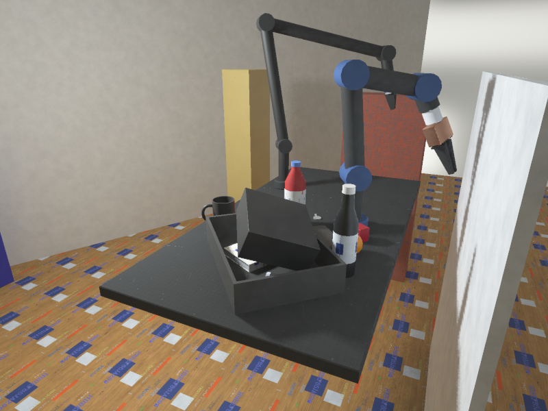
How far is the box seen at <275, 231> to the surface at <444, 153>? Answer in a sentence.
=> The distance separating the box seen at <275, 231> and the surface at <444, 153> is roughly 25.2 inches.
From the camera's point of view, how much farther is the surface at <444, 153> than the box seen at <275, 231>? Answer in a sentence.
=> In this image, the surface at <444, 153> is behind the box seen at <275, 231> by roughly 11.7 inches.
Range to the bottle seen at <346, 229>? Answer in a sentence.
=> From the viewpoint of this photo, the bottle seen at <346, 229> is 34.3 inches away.
